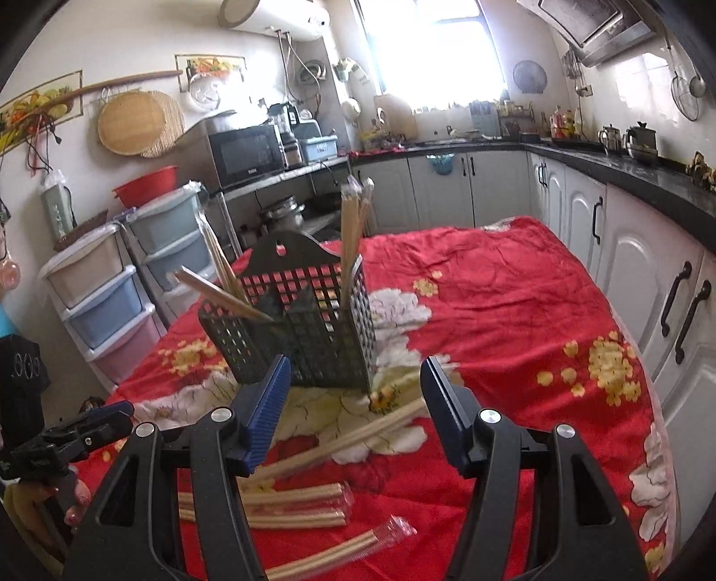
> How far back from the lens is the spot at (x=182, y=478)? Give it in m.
0.194 m
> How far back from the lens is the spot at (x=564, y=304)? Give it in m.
0.281 m
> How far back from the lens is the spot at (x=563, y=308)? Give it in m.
0.276 m
